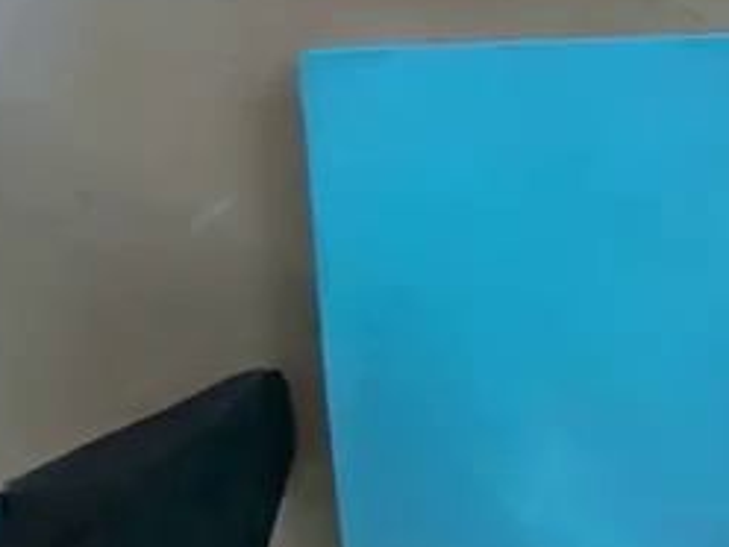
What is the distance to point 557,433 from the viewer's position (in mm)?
103

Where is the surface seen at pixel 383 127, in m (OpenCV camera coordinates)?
(0.002, -0.015, 0.099)

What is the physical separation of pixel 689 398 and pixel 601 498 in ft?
0.050

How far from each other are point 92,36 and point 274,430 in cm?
4.6

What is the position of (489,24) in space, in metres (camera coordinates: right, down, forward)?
(0.014, -0.027, 0.102)

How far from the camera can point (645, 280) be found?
3.88 inches

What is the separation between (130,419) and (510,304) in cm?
4.8

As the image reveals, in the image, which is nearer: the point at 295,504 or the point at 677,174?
the point at 677,174

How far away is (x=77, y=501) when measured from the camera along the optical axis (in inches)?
3.08

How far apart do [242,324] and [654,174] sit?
0.165 feet

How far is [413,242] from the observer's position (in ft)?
0.331

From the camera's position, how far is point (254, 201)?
0.111m

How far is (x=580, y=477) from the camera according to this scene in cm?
10.4

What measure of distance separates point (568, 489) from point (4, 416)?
0.066 m

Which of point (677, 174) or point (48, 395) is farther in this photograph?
point (48, 395)

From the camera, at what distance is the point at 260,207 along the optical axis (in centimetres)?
11.1

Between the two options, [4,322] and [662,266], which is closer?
[662,266]

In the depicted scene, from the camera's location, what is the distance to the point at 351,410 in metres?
0.106

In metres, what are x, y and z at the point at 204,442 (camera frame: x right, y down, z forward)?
(-0.014, 0.015, 0.091)

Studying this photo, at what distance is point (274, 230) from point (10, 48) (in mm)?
33

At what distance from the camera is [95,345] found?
0.119 meters
